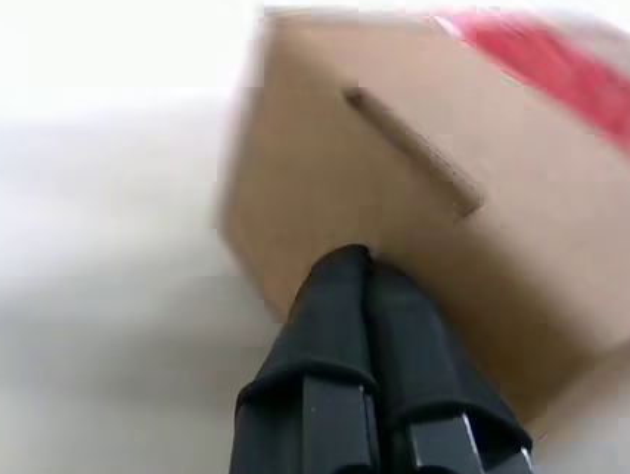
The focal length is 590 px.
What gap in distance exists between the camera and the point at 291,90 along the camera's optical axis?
0.11 meters

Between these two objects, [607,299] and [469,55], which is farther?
[469,55]

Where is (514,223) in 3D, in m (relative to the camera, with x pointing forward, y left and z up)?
(0.085, -0.029, 0.002)

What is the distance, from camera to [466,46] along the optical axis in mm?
140

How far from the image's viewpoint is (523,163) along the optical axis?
101 mm

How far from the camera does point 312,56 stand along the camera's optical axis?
108 millimetres

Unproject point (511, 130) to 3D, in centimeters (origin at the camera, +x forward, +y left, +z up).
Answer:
(11.0, -3.7, 2.0)

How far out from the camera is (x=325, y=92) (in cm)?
10.5

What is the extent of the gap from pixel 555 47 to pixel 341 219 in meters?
0.09

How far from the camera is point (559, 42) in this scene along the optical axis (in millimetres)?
163

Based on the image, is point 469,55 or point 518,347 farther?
point 469,55

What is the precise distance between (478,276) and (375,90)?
0.04 metres

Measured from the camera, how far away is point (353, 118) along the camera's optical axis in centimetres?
10.0

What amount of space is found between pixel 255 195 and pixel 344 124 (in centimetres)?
3.5

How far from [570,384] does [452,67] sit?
0.244 ft

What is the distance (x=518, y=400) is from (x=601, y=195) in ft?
0.14

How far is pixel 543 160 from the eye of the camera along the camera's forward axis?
105 millimetres

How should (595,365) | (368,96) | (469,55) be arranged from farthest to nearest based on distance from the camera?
(469,55) → (368,96) → (595,365)

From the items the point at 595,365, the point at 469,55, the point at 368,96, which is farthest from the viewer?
the point at 469,55

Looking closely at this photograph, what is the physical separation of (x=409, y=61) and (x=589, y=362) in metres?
0.07

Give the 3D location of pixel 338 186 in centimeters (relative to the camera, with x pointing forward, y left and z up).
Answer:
(10.5, -0.4, 0.9)

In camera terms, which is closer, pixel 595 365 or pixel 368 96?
pixel 595 365

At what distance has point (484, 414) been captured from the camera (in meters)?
0.06
